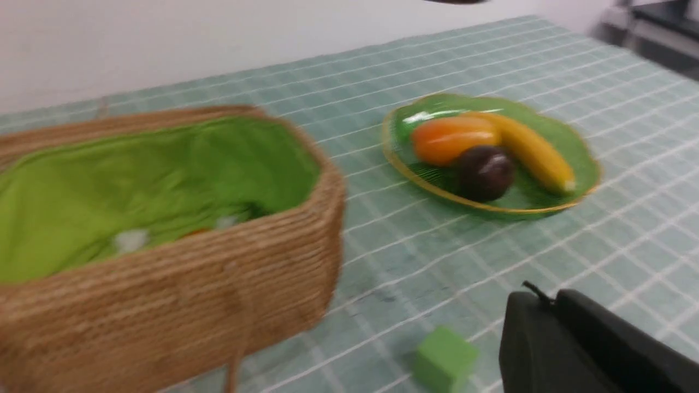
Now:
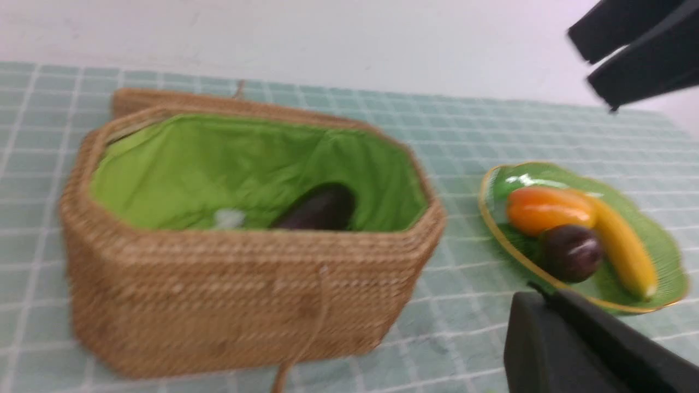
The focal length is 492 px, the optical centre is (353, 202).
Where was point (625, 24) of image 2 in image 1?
moved
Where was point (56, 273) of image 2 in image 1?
out of view
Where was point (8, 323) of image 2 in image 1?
out of view
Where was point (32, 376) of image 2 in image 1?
out of view
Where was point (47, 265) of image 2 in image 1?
out of view
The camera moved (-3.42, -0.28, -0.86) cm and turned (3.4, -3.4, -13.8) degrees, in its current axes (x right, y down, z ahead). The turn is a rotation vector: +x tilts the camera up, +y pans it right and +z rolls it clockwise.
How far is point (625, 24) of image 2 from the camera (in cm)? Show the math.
In image 1: it moved, so can't triangulate
Depth ≈ 26.9 cm
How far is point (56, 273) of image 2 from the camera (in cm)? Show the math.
In image 1: out of view, so can't triangulate
Depth ≈ 40.6 cm
